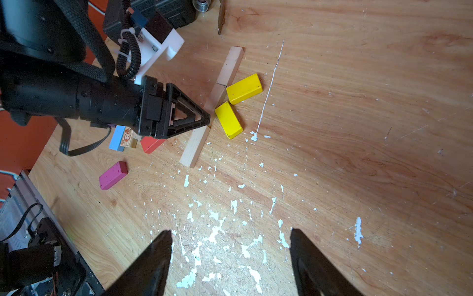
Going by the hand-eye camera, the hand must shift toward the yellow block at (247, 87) up.
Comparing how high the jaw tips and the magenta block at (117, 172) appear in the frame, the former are lower.
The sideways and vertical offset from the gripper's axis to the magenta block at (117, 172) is 0.236 m left and 0.111 m down.
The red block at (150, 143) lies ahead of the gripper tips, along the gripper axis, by 0.232 m.
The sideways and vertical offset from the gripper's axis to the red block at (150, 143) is 0.164 m left and 0.058 m down.
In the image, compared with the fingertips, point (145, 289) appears lower.
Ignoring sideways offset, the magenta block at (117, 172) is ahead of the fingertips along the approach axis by 0.215 m.
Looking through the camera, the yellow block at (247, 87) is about 0.287 m away.
